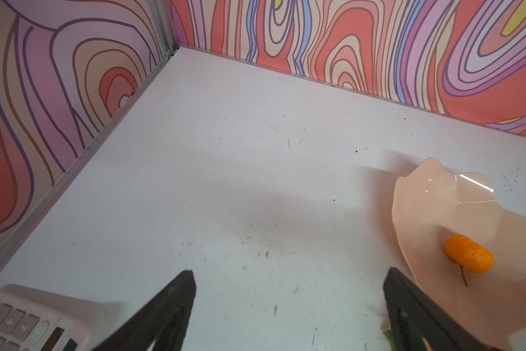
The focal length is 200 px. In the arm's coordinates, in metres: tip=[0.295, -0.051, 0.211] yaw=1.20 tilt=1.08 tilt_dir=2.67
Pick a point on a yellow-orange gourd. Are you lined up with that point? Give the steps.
Yellow-orange gourd: pixel (466, 251)
Spot straight below the gripper: (253, 306)
Error right in the picture ≈ 0.299 m
Error up in the picture ≈ 0.059 m
Picture right, in the arm's axes = (cos(yaw), sin(yaw)) = (cos(1.20), sin(1.20)) = (0.362, 0.932)
Picture up, in the arm's axes = (-sin(yaw), cos(yaw)) = (-0.932, 0.362)
Move = error right × picture right + error up × picture up = 0.299 × (0.362, 0.932) + 0.059 × (-0.932, 0.362) = (0.053, 0.300) m
Goal = tip + move = (0.295, -0.051) + (0.053, 0.300) = (0.348, 0.249) m
Length of the move = √(0.053² + 0.300²) = 0.305 m
Lined up (within 0.02 m)? 0.305 ≥ 0.02, so no
